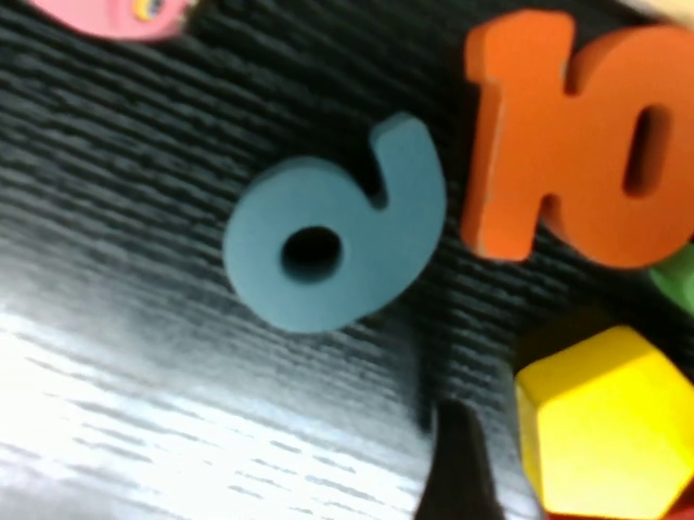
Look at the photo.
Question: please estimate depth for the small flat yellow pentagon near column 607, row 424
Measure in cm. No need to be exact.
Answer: approximately 12 centimeters

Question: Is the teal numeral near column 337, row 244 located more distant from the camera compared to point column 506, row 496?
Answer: no

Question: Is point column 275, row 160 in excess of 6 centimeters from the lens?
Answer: yes

